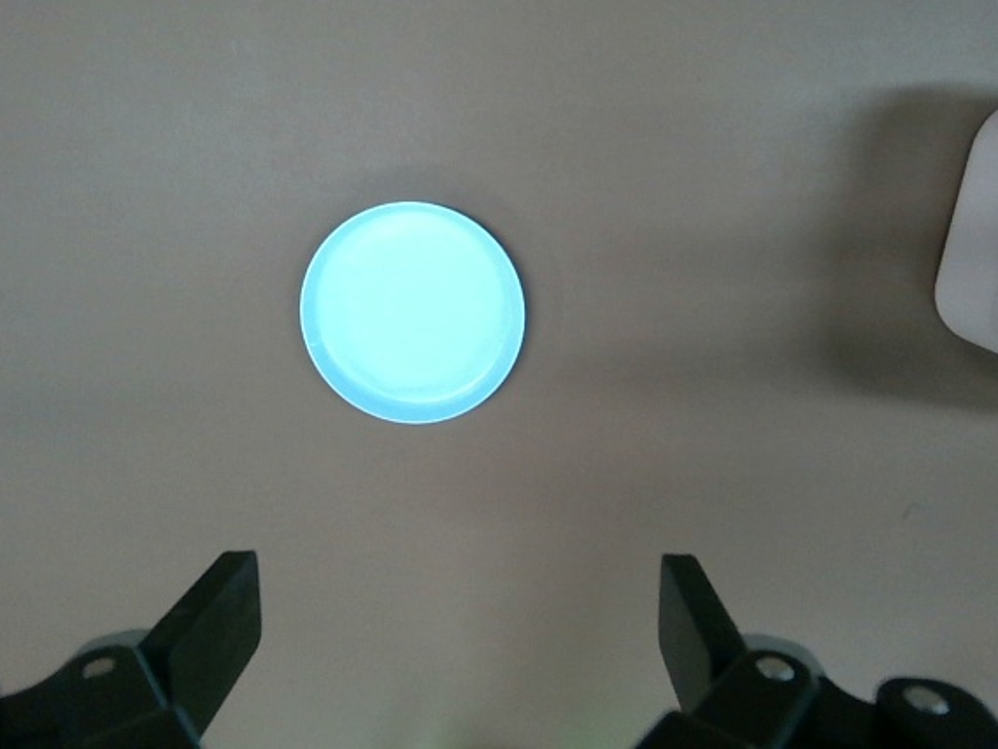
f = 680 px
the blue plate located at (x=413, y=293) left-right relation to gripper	Left
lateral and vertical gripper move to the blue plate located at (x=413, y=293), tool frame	Left 0.07 m; up 0.06 m
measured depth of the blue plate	0.57 m
